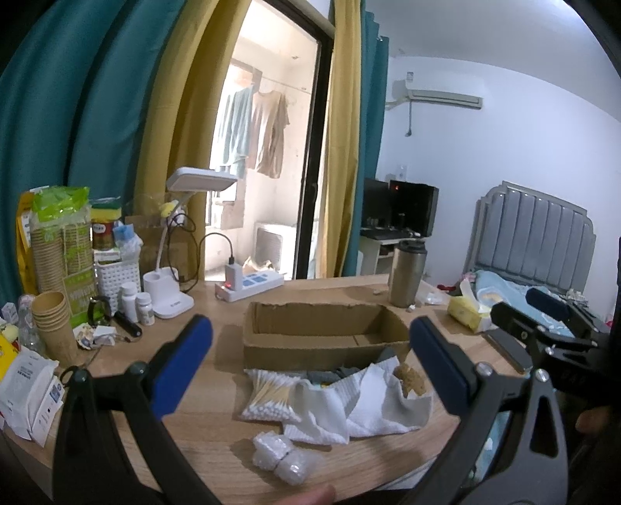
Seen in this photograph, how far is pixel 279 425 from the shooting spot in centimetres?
23.7

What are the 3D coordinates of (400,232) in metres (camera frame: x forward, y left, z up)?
(1.801, -0.730, 0.146)

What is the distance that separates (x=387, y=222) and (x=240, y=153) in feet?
4.410

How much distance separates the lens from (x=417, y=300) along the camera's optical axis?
0.591 meters

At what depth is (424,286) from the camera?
22.79 inches

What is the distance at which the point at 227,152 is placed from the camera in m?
1.628

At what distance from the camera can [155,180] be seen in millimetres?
530

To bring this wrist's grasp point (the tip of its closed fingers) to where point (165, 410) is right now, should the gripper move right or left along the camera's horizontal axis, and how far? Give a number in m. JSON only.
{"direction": "left", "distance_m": 0.052}

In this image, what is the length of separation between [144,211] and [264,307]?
1.345ft

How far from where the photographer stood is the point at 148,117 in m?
0.485

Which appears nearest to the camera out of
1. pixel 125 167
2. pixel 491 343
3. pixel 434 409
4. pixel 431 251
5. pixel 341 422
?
pixel 341 422

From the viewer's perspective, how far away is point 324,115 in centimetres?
129.4

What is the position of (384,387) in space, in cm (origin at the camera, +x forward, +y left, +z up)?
(27.9, -10.5, -18.8)

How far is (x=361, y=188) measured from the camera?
1334mm

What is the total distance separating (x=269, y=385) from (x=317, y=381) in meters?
0.067

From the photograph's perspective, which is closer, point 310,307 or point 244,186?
point 310,307

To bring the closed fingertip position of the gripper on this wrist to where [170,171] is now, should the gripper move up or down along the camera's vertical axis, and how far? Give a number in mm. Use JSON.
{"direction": "up", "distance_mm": 273}

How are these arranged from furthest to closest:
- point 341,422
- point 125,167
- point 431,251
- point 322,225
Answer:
point 431,251, point 322,225, point 125,167, point 341,422

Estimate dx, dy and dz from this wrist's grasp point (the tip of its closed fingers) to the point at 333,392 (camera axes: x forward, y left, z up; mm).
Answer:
(106, -28, -125)

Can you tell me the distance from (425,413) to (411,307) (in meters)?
0.359

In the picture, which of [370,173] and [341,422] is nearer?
[341,422]

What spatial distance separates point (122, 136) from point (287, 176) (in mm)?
1409

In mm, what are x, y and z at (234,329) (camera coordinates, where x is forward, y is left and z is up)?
(433, 145, -152)

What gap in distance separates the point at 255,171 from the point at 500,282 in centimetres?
214.9

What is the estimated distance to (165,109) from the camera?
484 mm

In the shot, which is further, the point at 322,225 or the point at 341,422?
the point at 322,225

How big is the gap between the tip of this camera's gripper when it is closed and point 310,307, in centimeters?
30.1
